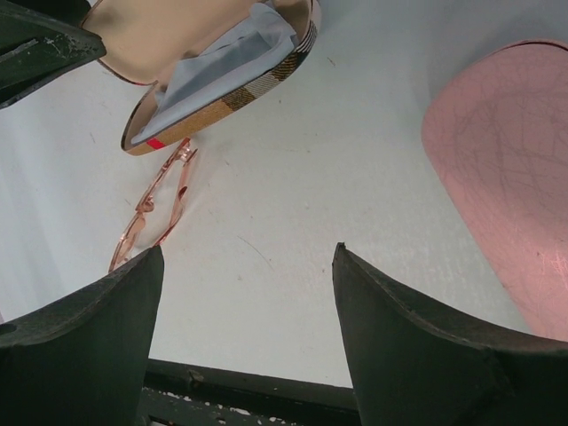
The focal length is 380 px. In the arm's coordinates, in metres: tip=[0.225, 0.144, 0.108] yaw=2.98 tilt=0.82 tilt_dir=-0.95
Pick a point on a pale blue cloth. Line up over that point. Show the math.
Pale blue cloth: at (199, 71)
Going straight down, the gripper lands at: (350, 195)
Error right in the image ≈ -0.100 m
Error up in the image ≈ 0.069 m
Image right, in the arm's axes = (cos(yaw), sin(yaw)) = (cos(2.98), sin(2.98)) = (-0.987, 0.161)
Image up, in the arm's axes = (-sin(yaw), cos(yaw)) = (-0.161, -0.987)
Move = error right × image right + error up × image up = -0.100 × (-0.987, 0.161) + 0.069 × (-0.161, -0.987) = (0.088, -0.084) m
Goal = tip + move = (0.225, 0.144) + (0.088, -0.084) = (0.313, 0.060) m
Distance to move = √(0.088² + (-0.084)²) = 0.122 m
Lined up already (within 0.02 m)? 0.122 ≥ 0.02, so no
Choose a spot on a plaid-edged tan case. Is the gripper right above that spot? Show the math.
Plaid-edged tan case: at (157, 33)
Going straight down, the gripper lands at: (350, 195)
Error right in the image ≈ -0.127 m
Error up in the image ≈ 0.092 m
Image right, in the arm's axes = (cos(yaw), sin(yaw)) = (cos(2.98), sin(2.98)) = (-0.987, 0.161)
Image up, in the arm's axes = (-sin(yaw), cos(yaw)) = (-0.161, -0.987)
Move = error right × image right + error up × image up = -0.127 × (-0.987, 0.161) + 0.092 × (-0.161, -0.987) = (0.111, -0.111) m
Goal = tip + move = (0.225, 0.144) + (0.111, -0.111) = (0.336, 0.033) m
Distance to move = √(0.111² + (-0.111)²) = 0.157 m
Lined up (within 0.02 m)? 0.157 ≥ 0.02, so no
